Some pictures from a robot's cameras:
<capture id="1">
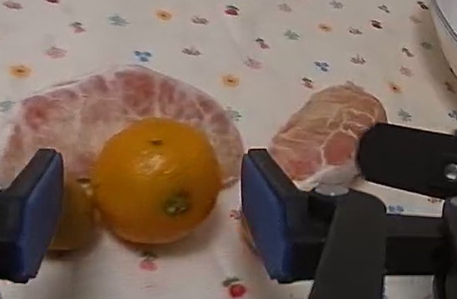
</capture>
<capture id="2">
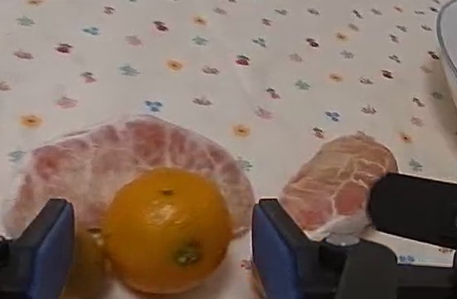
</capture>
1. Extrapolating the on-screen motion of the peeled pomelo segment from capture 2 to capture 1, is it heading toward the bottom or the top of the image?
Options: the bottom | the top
the top
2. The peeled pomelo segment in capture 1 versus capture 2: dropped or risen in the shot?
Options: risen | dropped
risen
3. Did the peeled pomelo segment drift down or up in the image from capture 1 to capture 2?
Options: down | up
down
